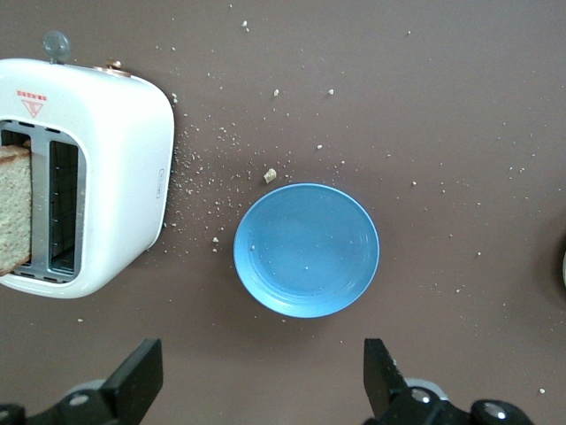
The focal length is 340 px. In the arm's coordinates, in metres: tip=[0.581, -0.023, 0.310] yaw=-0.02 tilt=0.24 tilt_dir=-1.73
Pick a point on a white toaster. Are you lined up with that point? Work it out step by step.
White toaster: at (97, 124)
Where the gripper would land: (285, 191)
Offset right in the picture ~ -0.152 m
Offset up in the picture ~ 0.096 m
Picture right, in the arm's axes = (cos(yaw), sin(yaw)) = (cos(-0.02), sin(-0.02)) = (1.000, -0.020)
Picture up, in the arm's axes = (-sin(yaw), cos(yaw)) = (0.020, 1.000)
Move = offset right * picture right + offset up * picture up = -0.152 * (1.000, -0.020) + 0.096 * (0.020, 1.000) = (-0.150, 0.099) m
Goal = tip + move = (0.581, -0.023) + (-0.150, 0.099) = (0.431, 0.076) m
Distance to move = sqrt((-0.150)**2 + 0.099**2) = 0.180 m
Lined up (within 0.02 m)? 0.180 >= 0.02, so no
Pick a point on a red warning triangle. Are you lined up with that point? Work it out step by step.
Red warning triangle: at (34, 106)
Where the gripper would land: (285, 191)
Offset right in the picture ~ -0.200 m
Offset up in the picture ~ 0.111 m
Picture right, in the arm's axes = (cos(yaw), sin(yaw)) = (cos(-0.02), sin(-0.02)) = (1.000, -0.020)
Picture up, in the arm's axes = (-sin(yaw), cos(yaw)) = (0.020, 1.000)
Move = offset right * picture right + offset up * picture up = -0.200 * (1.000, -0.020) + 0.111 * (0.020, 1.000) = (-0.198, 0.115) m
Goal = tip + move = (0.581, -0.023) + (-0.198, 0.115) = (0.383, 0.092) m
Distance to move = sqrt((-0.198)**2 + 0.115**2) = 0.229 m
Lined up (within 0.02 m)? 0.229 >= 0.02, so no
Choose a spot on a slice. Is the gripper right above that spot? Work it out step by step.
Slice: at (14, 157)
Where the gripper would land: (285, 191)
Offset right in the picture ~ -0.219 m
Offset up in the picture ~ 0.071 m
Picture right, in the arm's axes = (cos(yaw), sin(yaw)) = (cos(-0.02), sin(-0.02)) = (1.000, -0.020)
Picture up, in the arm's axes = (-sin(yaw), cos(yaw)) = (0.020, 1.000)
Move = offset right * picture right + offset up * picture up = -0.219 * (1.000, -0.020) + 0.071 * (0.020, 1.000) = (-0.218, 0.075) m
Goal = tip + move = (0.581, -0.023) + (-0.218, 0.075) = (0.363, 0.052) m
Distance to move = sqrt((-0.218)**2 + 0.075**2) = 0.231 m
Lined up (within 0.02 m)? 0.231 >= 0.02, so no
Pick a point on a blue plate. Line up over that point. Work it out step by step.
Blue plate: at (307, 243)
Where the gripper would land: (285, 191)
Offset right in the picture ~ 0.030 m
Offset up in the picture ~ -0.077 m
Picture right, in the arm's axes = (cos(yaw), sin(yaw)) = (cos(-0.02), sin(-0.02)) = (1.000, -0.020)
Picture up, in the arm's axes = (-sin(yaw), cos(yaw)) = (0.020, 1.000)
Move = offset right * picture right + offset up * picture up = 0.030 * (1.000, -0.020) + (-0.077) * (0.020, 1.000) = (0.028, -0.078) m
Goal = tip + move = (0.581, -0.023) + (0.028, -0.078) = (0.609, -0.101) m
Distance to move = sqrt(0.028**2 + (-0.078)**2) = 0.083 m
Already lined up (within 0.02 m)? 0.083 >= 0.02, so no
